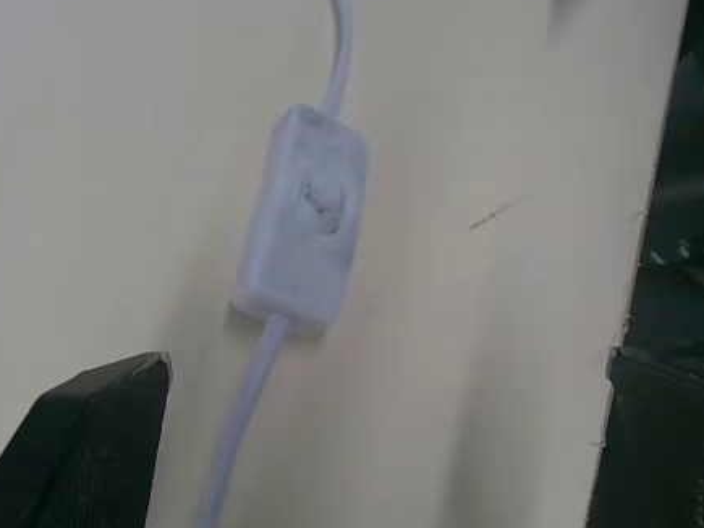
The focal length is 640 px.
1. The point at (497, 485) is it farther from camera than the point at (614, 316)?
Options: Yes | No
No
2. The point at (34, 504) and the point at (657, 444): which is further from the camera?
Options: the point at (34, 504) | the point at (657, 444)
the point at (657, 444)
3. From this vantage point, how far off is the point at (483, 297)?
Options: 0.10 metres | 0.35 metres | 0.66 metres | 0.18 metres
0.18 metres
4. Say the depth of the point at (190, 370).
Options: 0.09 metres | 0.30 metres | 0.56 metres | 0.16 metres
0.16 metres
5. Distance, the point at (497, 485) to the point at (614, 316)?
Options: 0.01 metres | 0.06 metres | 0.03 metres
0.06 metres
